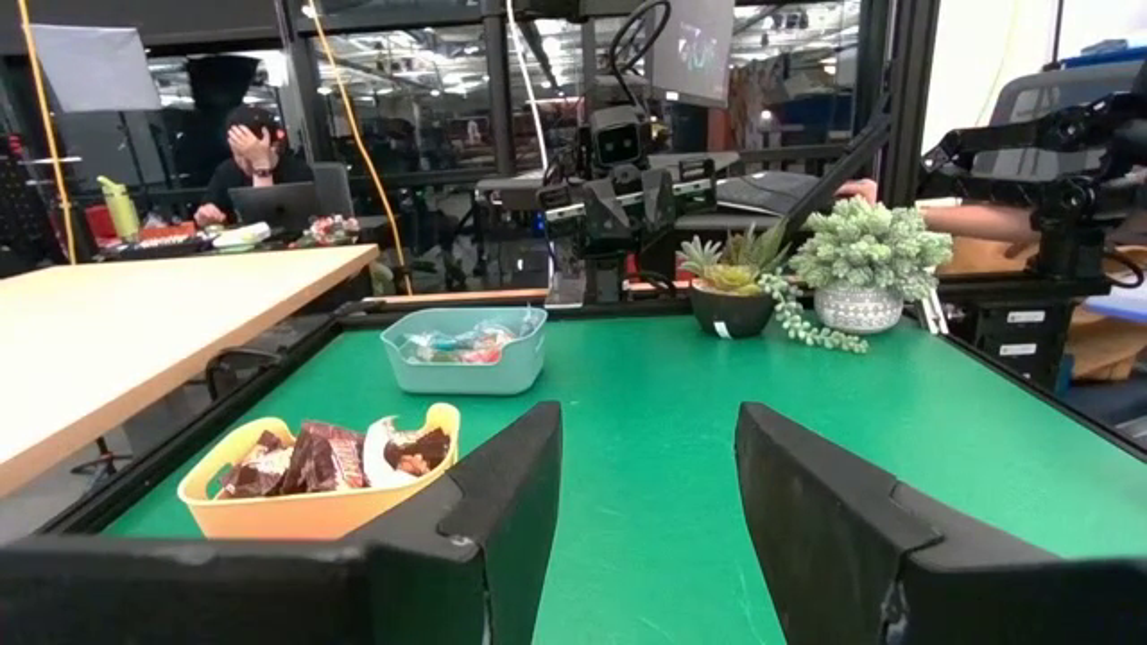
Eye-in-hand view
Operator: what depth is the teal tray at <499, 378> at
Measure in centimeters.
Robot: Around 54.4 cm.
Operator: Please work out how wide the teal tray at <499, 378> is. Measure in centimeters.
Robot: That'd be about 14.8 cm.
